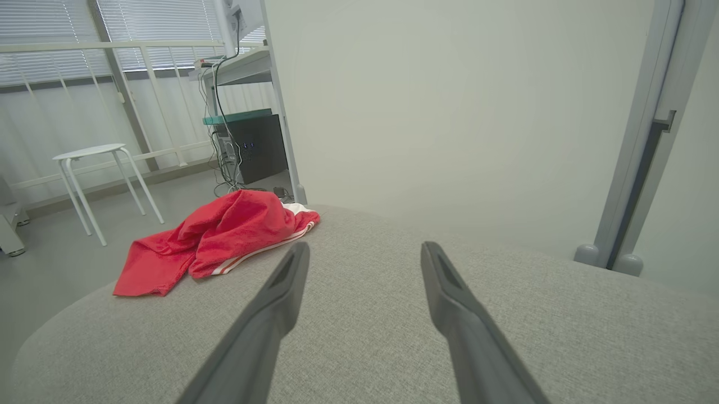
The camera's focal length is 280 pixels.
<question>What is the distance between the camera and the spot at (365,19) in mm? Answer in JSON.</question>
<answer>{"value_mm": 673}</answer>
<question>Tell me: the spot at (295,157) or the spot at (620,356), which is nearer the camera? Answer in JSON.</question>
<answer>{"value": "spot at (620,356)"}</answer>
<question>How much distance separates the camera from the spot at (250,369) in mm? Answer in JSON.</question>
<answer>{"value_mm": 60}</answer>
